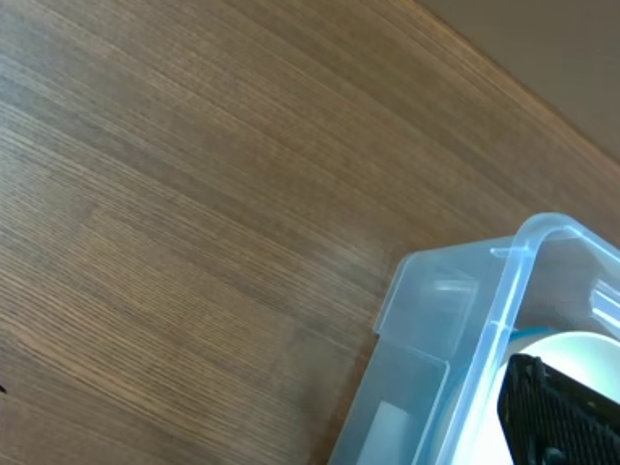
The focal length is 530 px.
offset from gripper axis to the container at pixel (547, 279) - right: 190 mm and down: 125 mm
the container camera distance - 336 mm
